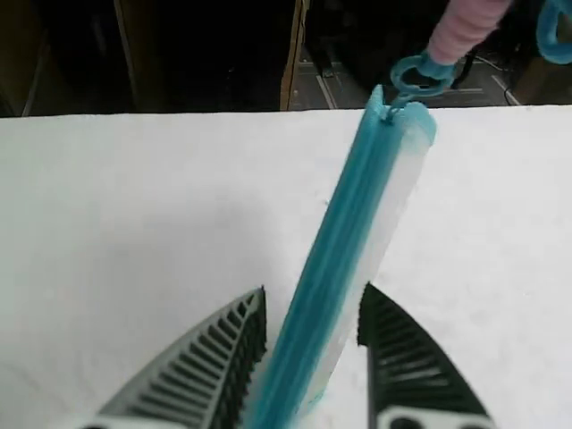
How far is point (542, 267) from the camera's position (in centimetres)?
37.2

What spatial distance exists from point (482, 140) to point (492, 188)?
7.1 centimetres

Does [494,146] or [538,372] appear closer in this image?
[538,372]

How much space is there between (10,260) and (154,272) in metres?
0.127

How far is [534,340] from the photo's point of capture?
33.2 centimetres

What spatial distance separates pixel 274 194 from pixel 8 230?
248mm

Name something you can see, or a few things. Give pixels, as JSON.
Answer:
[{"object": "pouch", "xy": [357, 242]}]

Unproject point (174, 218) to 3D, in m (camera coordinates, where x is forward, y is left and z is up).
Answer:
(0.386, 0.106, -0.007)

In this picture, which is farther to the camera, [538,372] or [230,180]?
[230,180]

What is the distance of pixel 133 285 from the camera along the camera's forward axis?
0.344 meters

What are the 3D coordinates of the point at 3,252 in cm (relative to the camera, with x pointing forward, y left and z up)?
(35.8, 25.0, -3.6)

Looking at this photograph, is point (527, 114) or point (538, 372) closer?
point (538, 372)

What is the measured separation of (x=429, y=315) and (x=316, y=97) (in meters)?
1.436

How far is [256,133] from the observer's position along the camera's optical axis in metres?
0.457

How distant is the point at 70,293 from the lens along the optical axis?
33.8cm

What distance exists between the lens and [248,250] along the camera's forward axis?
368mm

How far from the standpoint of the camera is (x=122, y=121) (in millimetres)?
460

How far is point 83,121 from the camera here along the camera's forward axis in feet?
1.503
